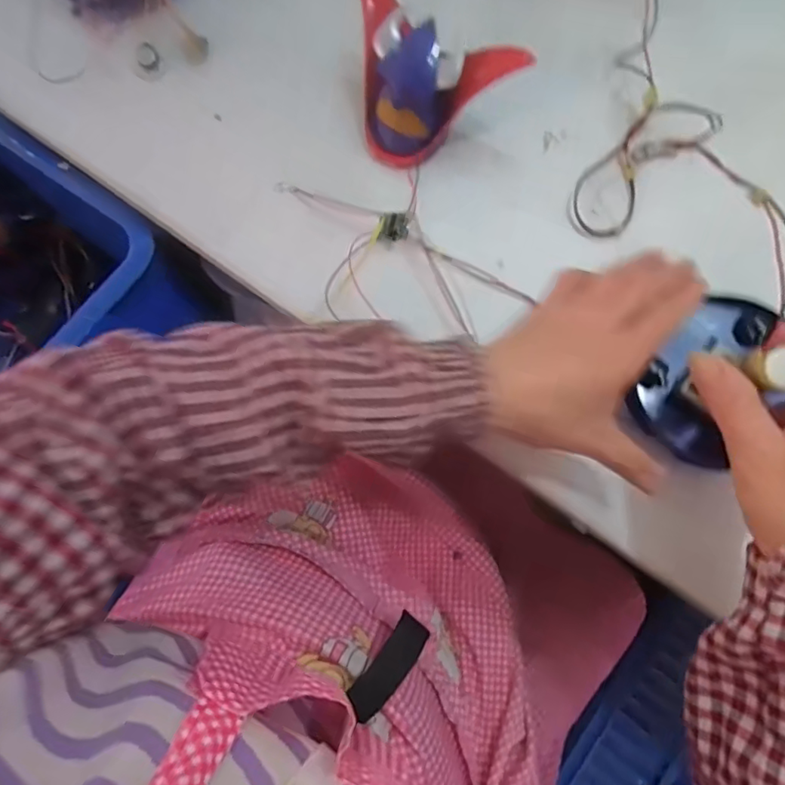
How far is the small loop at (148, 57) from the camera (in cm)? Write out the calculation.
Opposite edges: (148, 42), (148, 74)
Physical span ≈ 2.5 cm
Apparent span = 74 - 42 = 32 px
Focal length ≈ 540 px
Distance = focal length * physical span / apparent span = 540 * 2.5 / 32 = 42.2 cm
